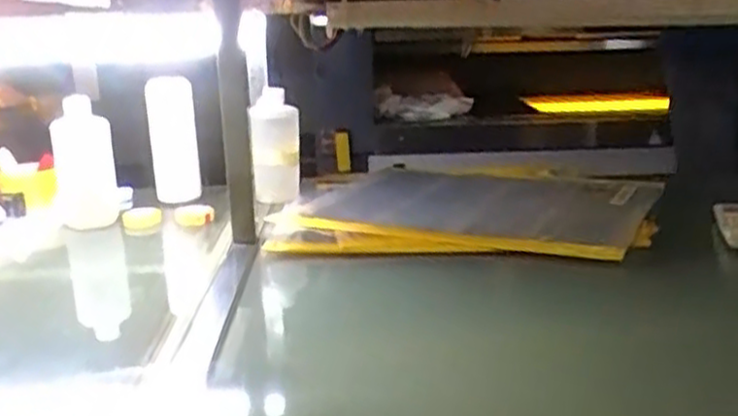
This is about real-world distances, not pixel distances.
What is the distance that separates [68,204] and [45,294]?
0.427 feet

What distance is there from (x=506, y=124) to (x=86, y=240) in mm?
1261

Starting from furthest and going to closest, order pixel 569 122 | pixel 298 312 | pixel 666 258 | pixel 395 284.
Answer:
pixel 569 122
pixel 298 312
pixel 395 284
pixel 666 258

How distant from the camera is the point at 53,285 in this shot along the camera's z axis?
1063 millimetres

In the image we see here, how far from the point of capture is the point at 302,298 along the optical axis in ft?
4.080

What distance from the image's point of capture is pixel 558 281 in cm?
90.2

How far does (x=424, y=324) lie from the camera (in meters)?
1.007

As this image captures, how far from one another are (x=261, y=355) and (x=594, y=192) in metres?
0.527

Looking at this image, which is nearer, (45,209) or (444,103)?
(45,209)

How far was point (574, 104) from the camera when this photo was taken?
2.360 m

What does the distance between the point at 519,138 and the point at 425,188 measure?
3.156ft

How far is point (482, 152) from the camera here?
6.590 feet

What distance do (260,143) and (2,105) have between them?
1.303 m

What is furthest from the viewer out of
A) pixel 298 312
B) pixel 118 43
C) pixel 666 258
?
pixel 298 312

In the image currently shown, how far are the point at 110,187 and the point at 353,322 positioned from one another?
0.386m

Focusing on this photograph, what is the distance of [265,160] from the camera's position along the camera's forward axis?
110.2 centimetres

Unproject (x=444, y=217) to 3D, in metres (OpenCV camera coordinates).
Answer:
(0.104, 0.013, 1.072)

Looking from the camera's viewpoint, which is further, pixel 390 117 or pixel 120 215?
pixel 390 117

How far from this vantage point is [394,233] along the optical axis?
0.926 meters

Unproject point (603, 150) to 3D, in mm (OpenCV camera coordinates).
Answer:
(673, -166, 2222)

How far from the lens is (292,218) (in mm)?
1038

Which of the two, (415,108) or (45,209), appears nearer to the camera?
(45,209)

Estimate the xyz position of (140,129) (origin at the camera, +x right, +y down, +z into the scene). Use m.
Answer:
(-0.342, -0.117, 1.158)
